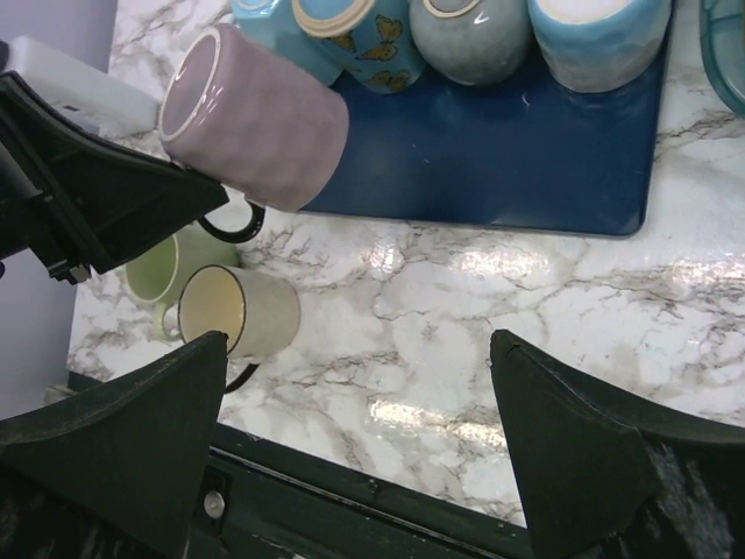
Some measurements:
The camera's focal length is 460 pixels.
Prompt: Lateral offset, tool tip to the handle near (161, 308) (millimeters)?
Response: 213 to the left

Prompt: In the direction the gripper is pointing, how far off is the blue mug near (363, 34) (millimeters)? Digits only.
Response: 294

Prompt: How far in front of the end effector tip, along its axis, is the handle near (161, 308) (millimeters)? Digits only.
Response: 202

